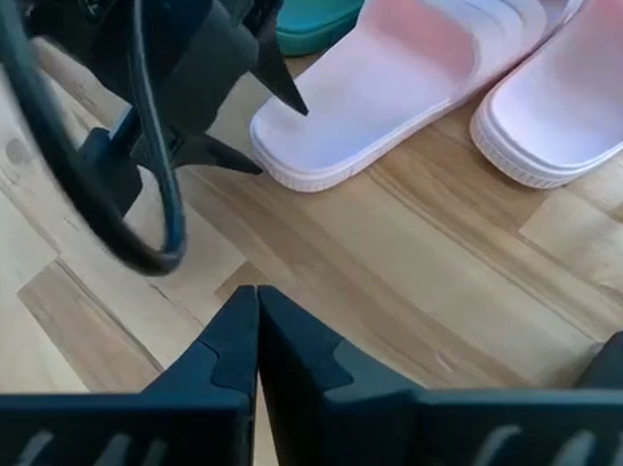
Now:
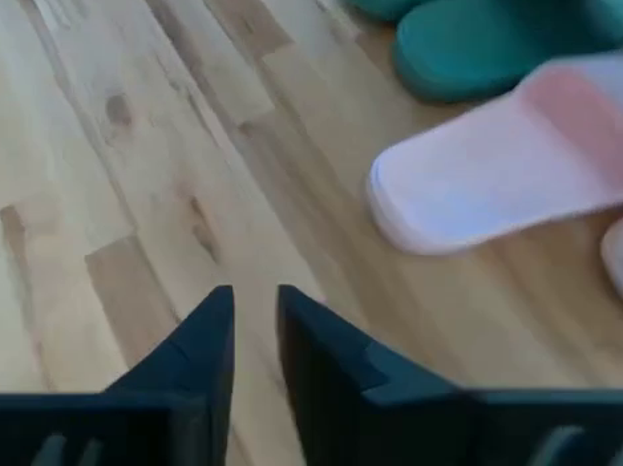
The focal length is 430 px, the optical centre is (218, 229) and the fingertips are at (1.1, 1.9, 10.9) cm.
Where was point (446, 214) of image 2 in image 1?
[326, 147]
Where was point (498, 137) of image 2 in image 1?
[356, 66]
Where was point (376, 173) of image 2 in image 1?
[255, 131]
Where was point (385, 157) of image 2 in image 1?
[260, 114]
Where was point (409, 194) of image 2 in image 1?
[289, 140]
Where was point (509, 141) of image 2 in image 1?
[366, 66]
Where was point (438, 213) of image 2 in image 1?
[318, 148]
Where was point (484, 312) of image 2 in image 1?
[387, 224]
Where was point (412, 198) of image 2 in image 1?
[292, 143]
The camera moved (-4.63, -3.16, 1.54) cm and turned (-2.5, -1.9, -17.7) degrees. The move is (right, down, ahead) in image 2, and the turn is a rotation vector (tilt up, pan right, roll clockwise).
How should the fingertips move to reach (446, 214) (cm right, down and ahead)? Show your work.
Match in image 1: (326, 147)
Lens distortion: small
With the camera's turn undone = (326, 147) rotated by (2.5, 1.9, 17.7) degrees = (365, 167)
Shift in x = 365 - 446 = -81 px
Pixels from centre = 365 - 218 = 147 px
Depth = (focal length * move right - pixels from centre * move ahead) / shift = (430 * (-4.63) - 147 * 1.54) / (-81) = (-1990.9 - 226.38) / (-81) = -2217.28 / (-81) = 27.4 cm
Right of the camera ≈ 14.7 cm
Down from the camera ≈ -1.0 cm
From the fingertips = (right, down, depth) - fingertips = (14.7, -1.0, 27.4) - (1.1, 1.9, 10.9) = (13.6, -2.9, 16.5) cm
If I closed now, would that point be between the fingertips? no
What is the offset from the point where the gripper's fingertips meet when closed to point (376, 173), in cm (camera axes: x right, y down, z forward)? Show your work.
Match in image 1: (255, 131)
Lens distortion: small
With the camera's turn undone = (255, 131) rotated by (2.5, 1.9, 17.7) degrees = (301, 129)
Shift in x = 301 - 376 = -75 px
Pixels from centre = 301 - 218 = 83 px
Depth = (focal length * move right - pixels from centre * move ahead) / shift = (430 * (-4.63) - 83 * 1.54) / (-75) = (-1990.9 - 127.82) / (-75) = -2118.72 / (-75) = 28.2 cm
Right of the camera = (x - centre x) * depth / focal length = (376 - 218) * 28.2 / 430 = 10.4 cm
Down from the camera = (y - centre y) * depth / focal length = (173 - 229) * 28.2 / 430 = -3.7 cm
From the fingertips = (right, down, depth) - fingertips = (10.4, -3.7, 28.2) - (1.1, 1.9, 10.9) = (9.3, -5.6, 17.3) cm
If I closed now, would that point be between the fingertips? no
